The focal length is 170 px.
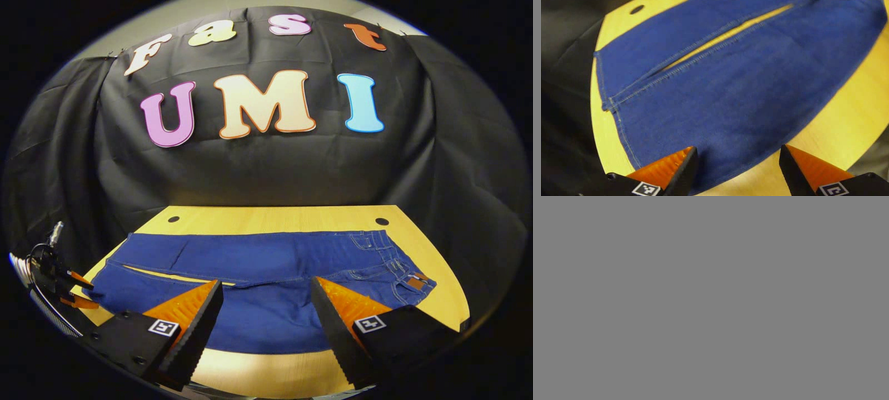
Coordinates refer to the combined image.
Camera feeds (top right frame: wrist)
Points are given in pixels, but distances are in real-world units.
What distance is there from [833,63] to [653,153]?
0.282 m

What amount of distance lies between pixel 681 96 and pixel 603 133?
160 mm

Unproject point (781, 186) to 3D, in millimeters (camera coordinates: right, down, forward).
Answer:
(66, 111, 143)

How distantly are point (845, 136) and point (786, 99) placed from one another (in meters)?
0.095

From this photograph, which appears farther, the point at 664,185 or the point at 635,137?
the point at 635,137

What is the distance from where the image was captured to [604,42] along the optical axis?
322mm

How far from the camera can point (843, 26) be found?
0.213 metres

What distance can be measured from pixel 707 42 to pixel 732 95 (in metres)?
0.114

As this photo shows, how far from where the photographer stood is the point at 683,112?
203 millimetres

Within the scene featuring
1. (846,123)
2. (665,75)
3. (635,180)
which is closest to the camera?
(635,180)

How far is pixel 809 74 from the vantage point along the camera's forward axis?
0.190 meters

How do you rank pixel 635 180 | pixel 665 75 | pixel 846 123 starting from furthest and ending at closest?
pixel 665 75 → pixel 846 123 → pixel 635 180

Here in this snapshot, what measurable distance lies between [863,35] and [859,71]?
11.1cm

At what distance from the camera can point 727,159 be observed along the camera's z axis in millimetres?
167

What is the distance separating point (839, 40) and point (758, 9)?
0.169 m

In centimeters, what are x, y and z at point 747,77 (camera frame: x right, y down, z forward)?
(4.1, -3.0, 20.9)

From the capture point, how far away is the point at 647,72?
243 mm

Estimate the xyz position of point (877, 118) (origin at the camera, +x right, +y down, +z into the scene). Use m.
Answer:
(0.215, 0.041, 0.140)

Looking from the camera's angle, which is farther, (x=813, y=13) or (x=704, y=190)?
(x=813, y=13)

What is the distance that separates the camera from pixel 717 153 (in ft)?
0.564

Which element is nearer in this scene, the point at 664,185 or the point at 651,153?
the point at 664,185

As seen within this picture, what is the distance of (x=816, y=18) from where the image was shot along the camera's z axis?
23.4 cm

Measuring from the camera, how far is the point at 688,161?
0.405 ft
